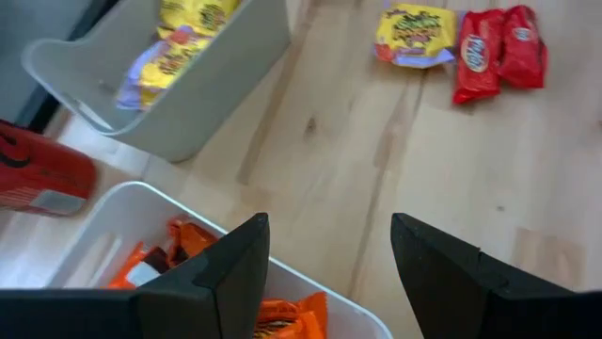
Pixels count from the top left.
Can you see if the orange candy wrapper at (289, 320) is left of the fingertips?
yes
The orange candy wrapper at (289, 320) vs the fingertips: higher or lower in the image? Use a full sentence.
The orange candy wrapper at (289, 320) is lower in the image.
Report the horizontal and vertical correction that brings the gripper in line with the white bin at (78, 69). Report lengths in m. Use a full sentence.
For a straight-on approach to the white bin at (78, 69), shift the end effector 0.217m left and 0.050m up.
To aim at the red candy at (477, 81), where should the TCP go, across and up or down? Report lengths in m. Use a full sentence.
For the TCP to aim directly at the red candy at (477, 81), the required in-plane correction is 0.128m right and 0.041m up.
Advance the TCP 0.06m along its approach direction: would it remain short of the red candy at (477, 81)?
yes
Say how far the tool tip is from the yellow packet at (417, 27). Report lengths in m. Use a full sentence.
The straight-line distance between the gripper tips and the yellow packet at (417, 27) is 0.236m.
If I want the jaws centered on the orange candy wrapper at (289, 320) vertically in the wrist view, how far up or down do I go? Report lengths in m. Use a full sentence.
According to the wrist camera, the orange candy wrapper at (289, 320) sits relative to the claw's center line at 0.105m down.
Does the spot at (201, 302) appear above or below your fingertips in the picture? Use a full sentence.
The spot at (201, 302) appears below the fingertips in the picture.
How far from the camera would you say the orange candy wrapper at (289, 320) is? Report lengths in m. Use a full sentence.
From the lens, the orange candy wrapper at (289, 320) is about 0.201m away.
